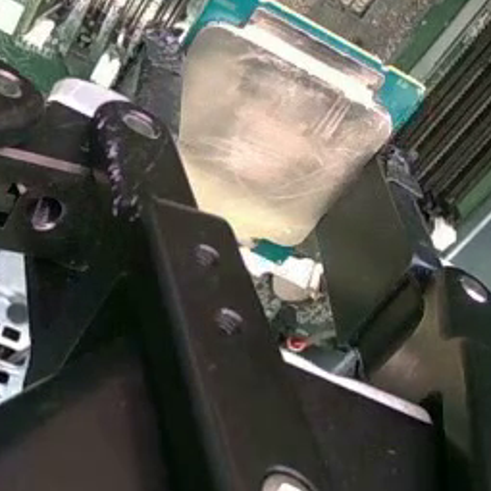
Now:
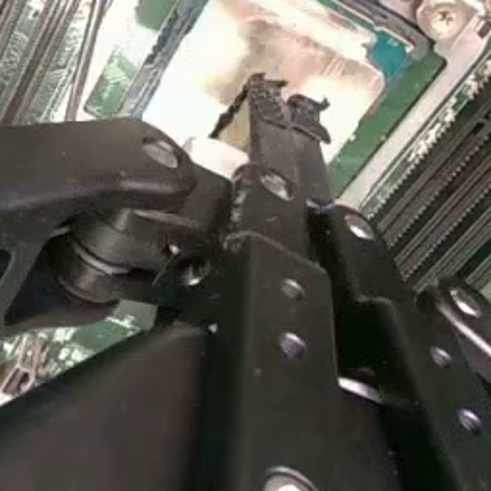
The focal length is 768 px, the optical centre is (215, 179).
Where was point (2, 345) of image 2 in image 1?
hidden
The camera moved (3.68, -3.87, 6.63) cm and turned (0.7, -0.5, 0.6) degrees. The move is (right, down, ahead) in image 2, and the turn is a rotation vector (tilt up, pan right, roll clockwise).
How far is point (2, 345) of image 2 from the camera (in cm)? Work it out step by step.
Match in image 1: hidden, so can't triangulate
Estimated depth: about 22.1 cm
